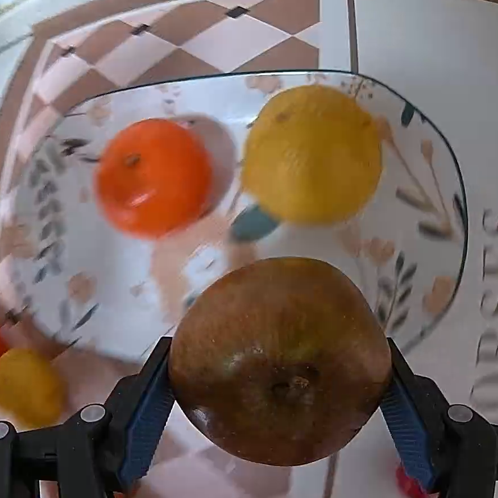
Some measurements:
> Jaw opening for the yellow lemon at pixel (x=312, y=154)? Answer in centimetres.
Around 5.8 centimetres across.
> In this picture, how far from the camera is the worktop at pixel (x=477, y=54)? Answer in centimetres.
18.2 centimetres or so.
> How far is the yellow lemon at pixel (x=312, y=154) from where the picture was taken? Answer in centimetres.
I'd say 12.9 centimetres.
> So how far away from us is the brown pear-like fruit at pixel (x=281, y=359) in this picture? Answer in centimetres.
7.9 centimetres from the camera.
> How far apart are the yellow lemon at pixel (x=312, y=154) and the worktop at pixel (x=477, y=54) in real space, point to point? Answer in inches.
Estimated: 6.6 inches.
